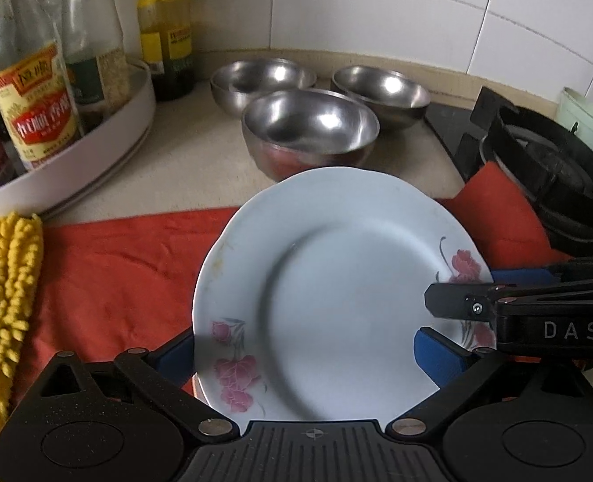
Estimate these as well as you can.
[INFO] point 438,98 camera depth: 448mm
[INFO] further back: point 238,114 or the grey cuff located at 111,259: grey cuff not found
